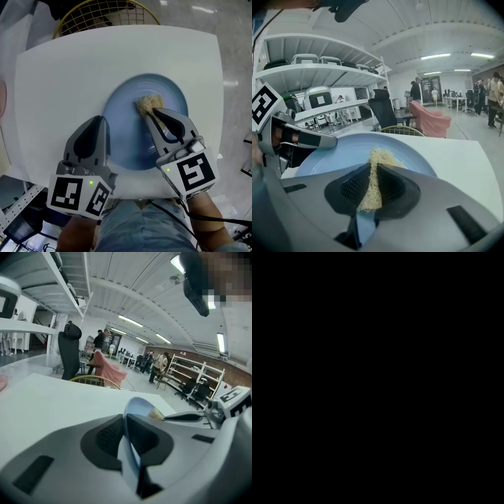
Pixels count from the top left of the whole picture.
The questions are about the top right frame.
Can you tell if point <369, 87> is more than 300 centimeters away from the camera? no
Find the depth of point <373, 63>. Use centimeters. around 139.3 centimeters
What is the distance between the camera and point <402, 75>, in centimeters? around 432.3 centimeters
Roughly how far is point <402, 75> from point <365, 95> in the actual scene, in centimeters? around 289.8 centimeters
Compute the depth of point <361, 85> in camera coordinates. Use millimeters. around 1579 millimeters
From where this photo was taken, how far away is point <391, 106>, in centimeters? around 124.0 centimeters
